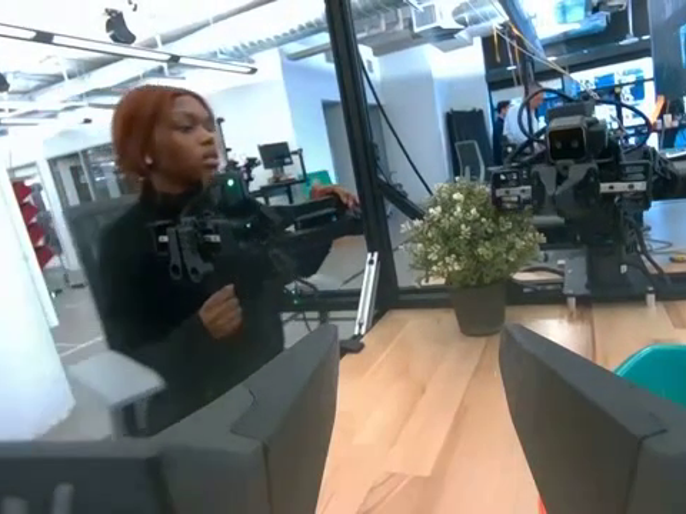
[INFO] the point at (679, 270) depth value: 0.67m.
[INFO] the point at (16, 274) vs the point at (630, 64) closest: The point at (16, 274).
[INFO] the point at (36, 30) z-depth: 3.55m.
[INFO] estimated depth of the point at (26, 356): 2.41m.
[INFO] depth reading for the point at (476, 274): 0.58m.
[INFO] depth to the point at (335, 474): 0.42m.
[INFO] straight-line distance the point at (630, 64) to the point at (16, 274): 5.03m.
